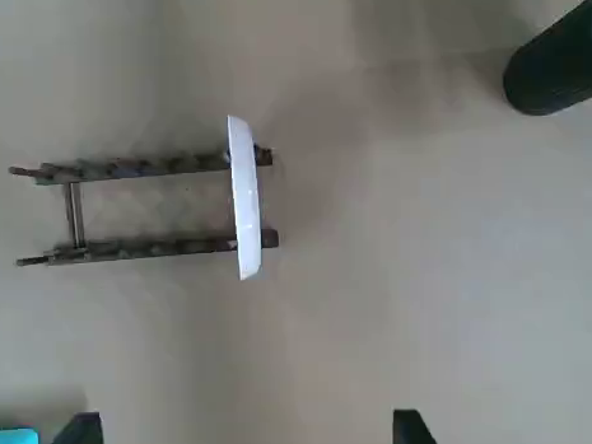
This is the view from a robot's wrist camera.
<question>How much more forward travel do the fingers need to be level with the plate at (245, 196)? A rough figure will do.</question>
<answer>334 millimetres</answer>
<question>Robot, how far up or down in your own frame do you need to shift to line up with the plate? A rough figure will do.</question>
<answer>60 millimetres up</answer>
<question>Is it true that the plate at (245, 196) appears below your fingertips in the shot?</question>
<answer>no</answer>
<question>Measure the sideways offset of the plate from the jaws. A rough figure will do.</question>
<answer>26 millimetres left</answer>
